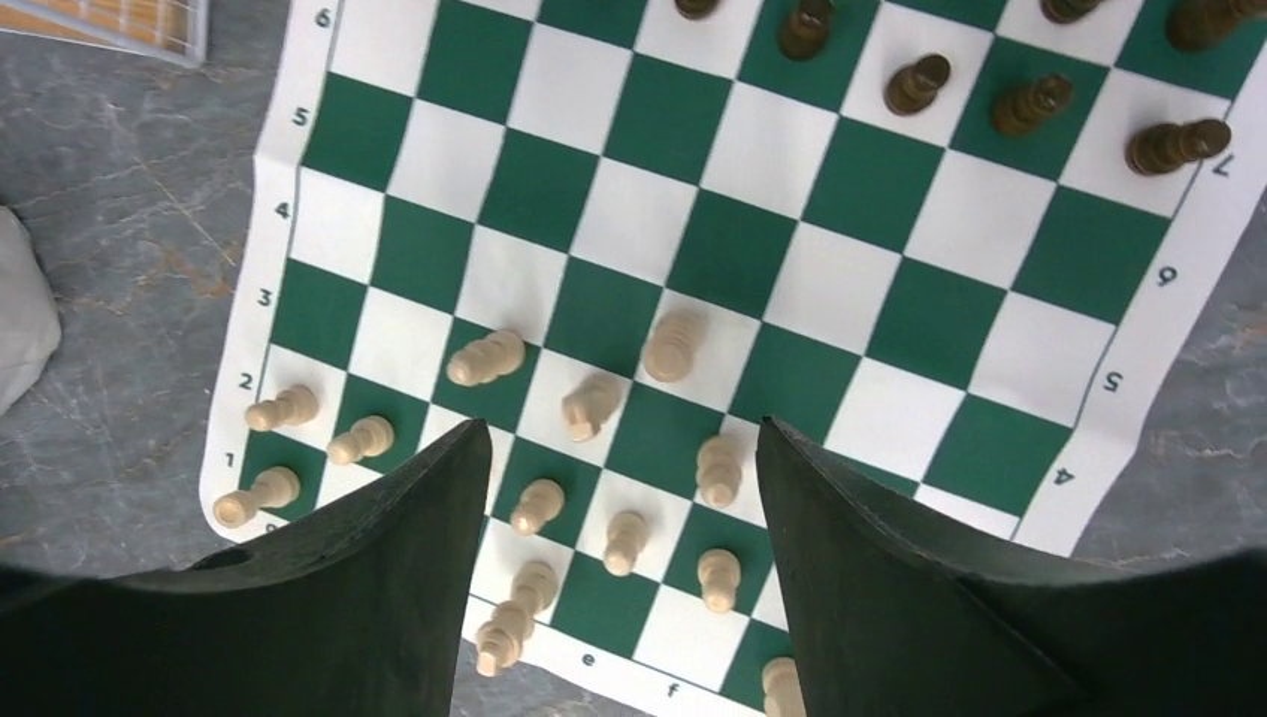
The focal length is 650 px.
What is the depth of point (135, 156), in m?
0.261
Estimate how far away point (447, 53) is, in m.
0.233
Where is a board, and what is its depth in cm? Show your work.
Location: (934, 321)
Edges: (223, 357), (1173, 357)
Span in pixels = 1173 - 223 = 950 px
True span ≈ 35.5 cm
Depth = focal length × true span / span in pixels = 650 × 35.5 / 950 = 24.3 cm
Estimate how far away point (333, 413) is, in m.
0.265
